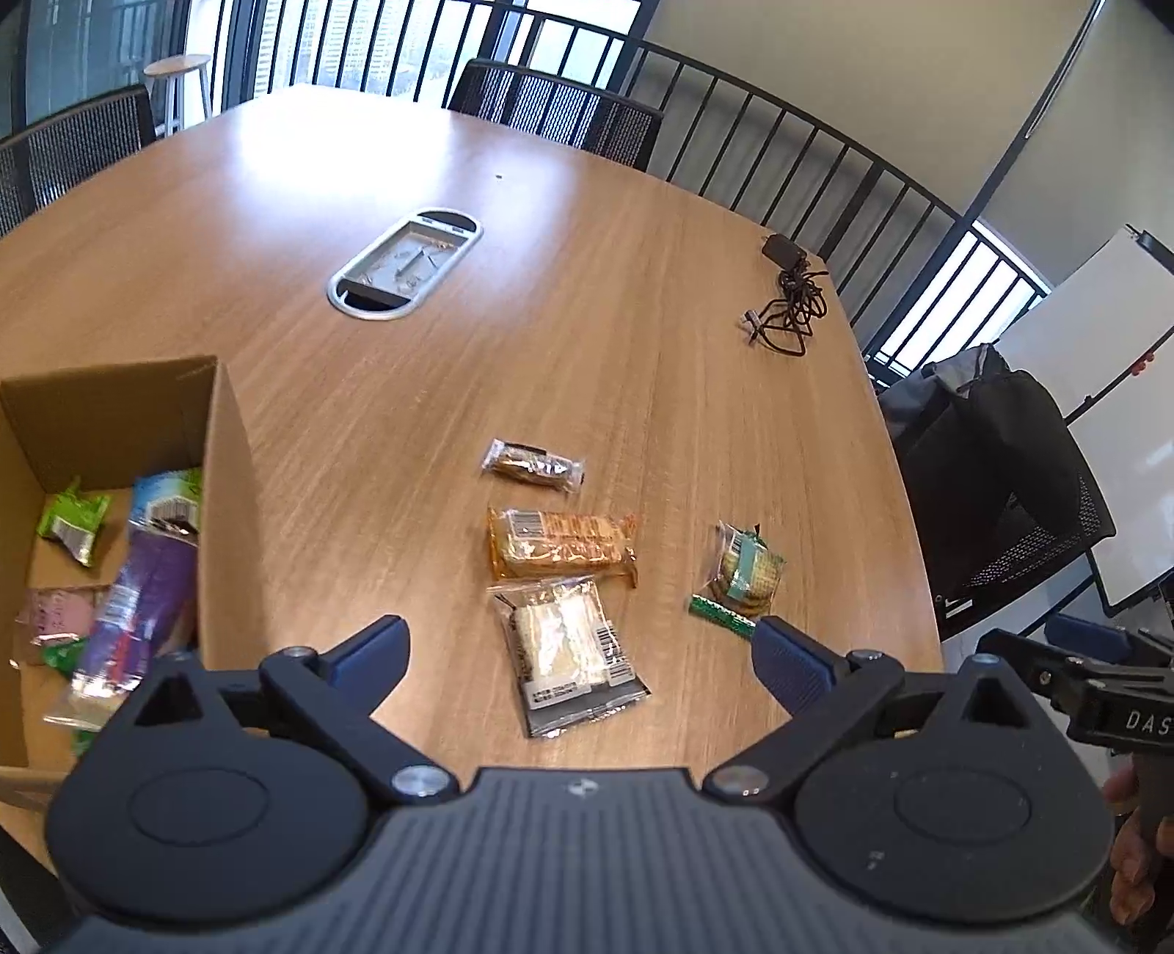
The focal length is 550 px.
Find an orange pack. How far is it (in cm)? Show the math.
Location: (562, 547)
Edges: (488, 543), (633, 550)
Span in pixels = sqrt((633 - 488)^2 + (550 - 543)^2) = 145 px
True span: about 9.2 cm
Depth = focal length * true span / span in pixels = 550 * 9.2 / 145 = 34.9 cm
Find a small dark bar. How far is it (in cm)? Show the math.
Location: (534, 464)
Edges: (485, 454), (583, 477)
Span in pixels = sqrt((583 - 485)^2 + (477 - 454)^2) = 101 px
True span: about 6.9 cm
Depth = focal length * true span / span in pixels = 550 * 6.9 / 101 = 37.6 cm
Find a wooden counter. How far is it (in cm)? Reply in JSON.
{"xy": [588, 309], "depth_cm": 54.6}
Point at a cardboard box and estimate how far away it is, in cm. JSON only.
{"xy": [224, 514], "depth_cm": 20.9}
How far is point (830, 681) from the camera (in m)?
0.087
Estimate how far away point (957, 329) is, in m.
1.698
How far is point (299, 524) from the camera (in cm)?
30.3
